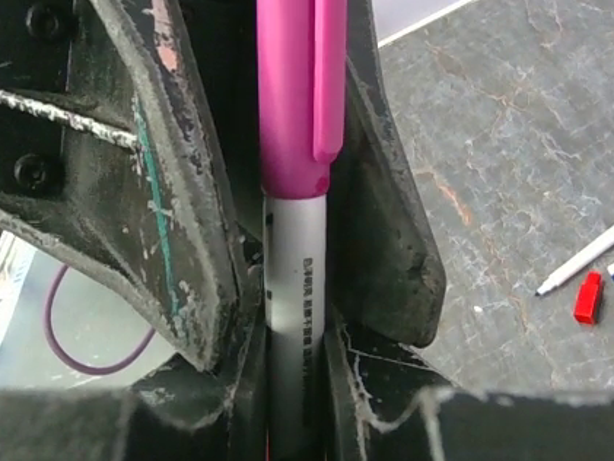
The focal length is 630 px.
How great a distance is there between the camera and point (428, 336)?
0.103 meters

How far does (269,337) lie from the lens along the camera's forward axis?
104 mm

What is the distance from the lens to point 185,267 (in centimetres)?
8.4

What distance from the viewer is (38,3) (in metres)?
0.121

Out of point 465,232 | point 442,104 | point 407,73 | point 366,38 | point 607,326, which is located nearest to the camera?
point 366,38

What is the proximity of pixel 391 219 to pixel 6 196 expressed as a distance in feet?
0.252

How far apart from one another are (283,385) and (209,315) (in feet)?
0.092

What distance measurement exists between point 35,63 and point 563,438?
121 mm

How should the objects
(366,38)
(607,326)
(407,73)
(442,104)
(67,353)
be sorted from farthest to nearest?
1. (67,353)
2. (407,73)
3. (442,104)
4. (607,326)
5. (366,38)

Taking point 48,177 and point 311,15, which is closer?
point 311,15

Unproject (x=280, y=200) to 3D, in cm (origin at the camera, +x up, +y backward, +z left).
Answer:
(0.5, -9.7, 0.4)

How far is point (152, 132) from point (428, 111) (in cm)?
55.3

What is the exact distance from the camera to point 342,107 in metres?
0.093

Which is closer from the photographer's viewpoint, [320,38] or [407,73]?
[320,38]

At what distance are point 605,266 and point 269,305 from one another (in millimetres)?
384

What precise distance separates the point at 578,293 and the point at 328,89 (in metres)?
0.372

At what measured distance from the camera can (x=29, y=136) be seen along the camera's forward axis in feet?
0.411

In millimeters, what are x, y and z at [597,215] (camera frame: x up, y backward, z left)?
(11, -451, -208)

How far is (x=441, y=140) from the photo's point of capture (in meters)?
0.582

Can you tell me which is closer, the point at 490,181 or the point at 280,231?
the point at 280,231

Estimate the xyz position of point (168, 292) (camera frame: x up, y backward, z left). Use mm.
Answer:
(-9, -88, 19)

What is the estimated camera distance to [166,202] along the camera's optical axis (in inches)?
3.44

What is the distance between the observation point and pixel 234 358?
3.63 inches
